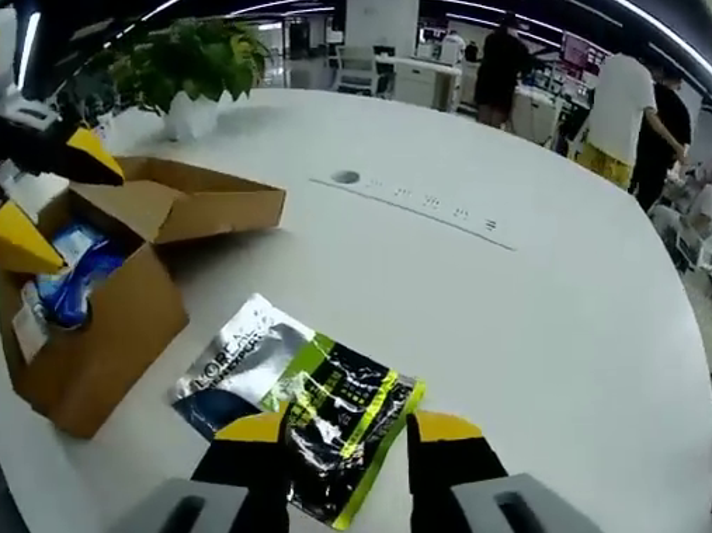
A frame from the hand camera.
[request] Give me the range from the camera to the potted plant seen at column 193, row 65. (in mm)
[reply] The depth is 434 mm.
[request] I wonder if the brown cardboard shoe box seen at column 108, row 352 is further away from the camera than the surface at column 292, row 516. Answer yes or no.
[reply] yes
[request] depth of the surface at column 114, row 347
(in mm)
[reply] Looks like 156 mm.
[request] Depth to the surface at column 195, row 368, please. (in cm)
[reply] That's 20 cm.
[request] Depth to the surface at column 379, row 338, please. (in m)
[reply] About 0.23 m.
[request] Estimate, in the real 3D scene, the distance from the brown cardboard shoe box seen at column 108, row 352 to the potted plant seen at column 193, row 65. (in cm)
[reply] I get 58 cm.
